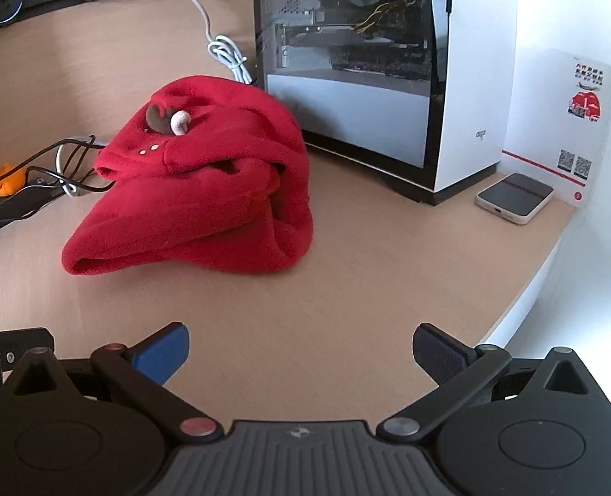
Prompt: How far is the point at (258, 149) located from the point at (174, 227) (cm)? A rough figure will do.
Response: 11

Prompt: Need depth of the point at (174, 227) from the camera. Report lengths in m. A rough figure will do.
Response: 0.25

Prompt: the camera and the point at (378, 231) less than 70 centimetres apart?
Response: Yes.

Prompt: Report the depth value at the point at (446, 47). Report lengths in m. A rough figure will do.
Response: 0.28

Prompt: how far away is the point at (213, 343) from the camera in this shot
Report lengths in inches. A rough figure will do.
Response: 8

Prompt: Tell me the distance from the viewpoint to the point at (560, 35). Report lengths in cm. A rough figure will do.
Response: 31

